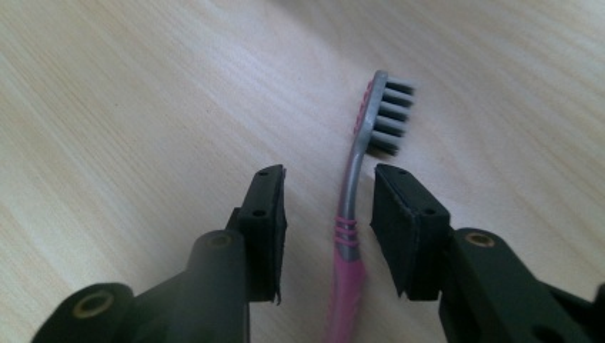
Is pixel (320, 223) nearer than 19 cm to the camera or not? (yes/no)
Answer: Yes.
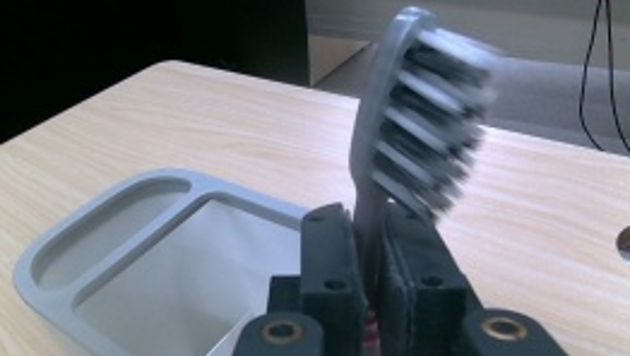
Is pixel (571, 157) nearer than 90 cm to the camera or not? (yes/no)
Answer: Yes.
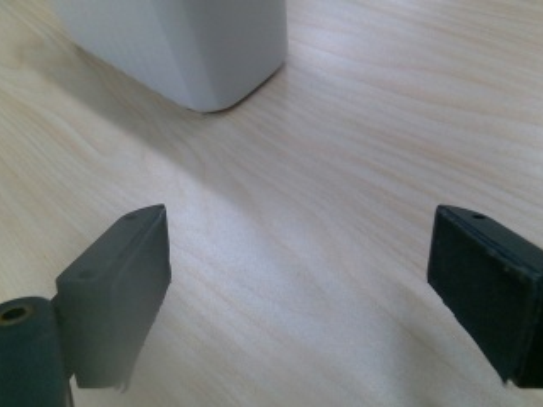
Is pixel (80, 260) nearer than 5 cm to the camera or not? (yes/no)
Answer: No.
